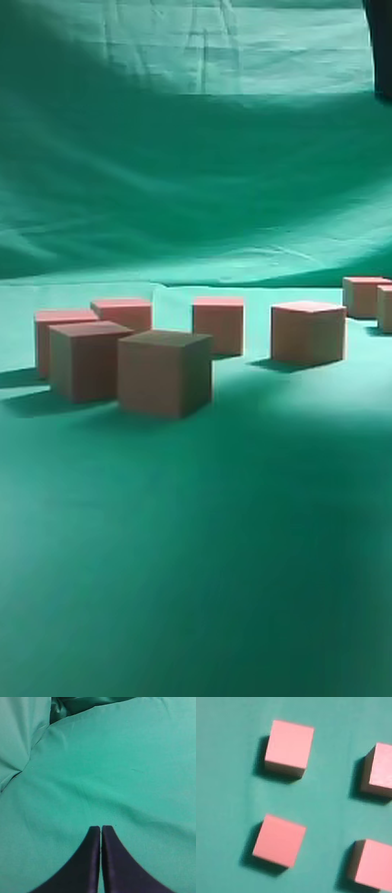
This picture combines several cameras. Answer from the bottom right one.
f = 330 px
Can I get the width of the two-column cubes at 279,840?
3.1 centimeters
